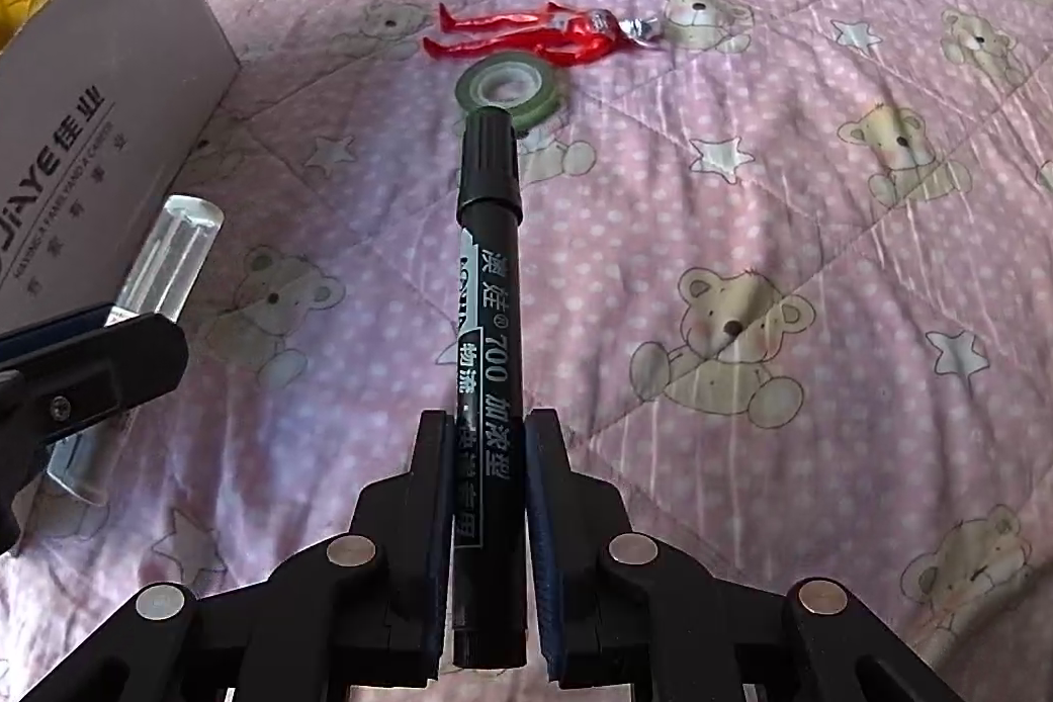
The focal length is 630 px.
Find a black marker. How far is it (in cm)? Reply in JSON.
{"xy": [491, 466], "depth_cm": 11.3}
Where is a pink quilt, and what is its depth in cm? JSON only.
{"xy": [906, 279], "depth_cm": 19.7}
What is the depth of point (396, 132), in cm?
28.8
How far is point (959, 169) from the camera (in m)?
0.217
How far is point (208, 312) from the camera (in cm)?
24.9
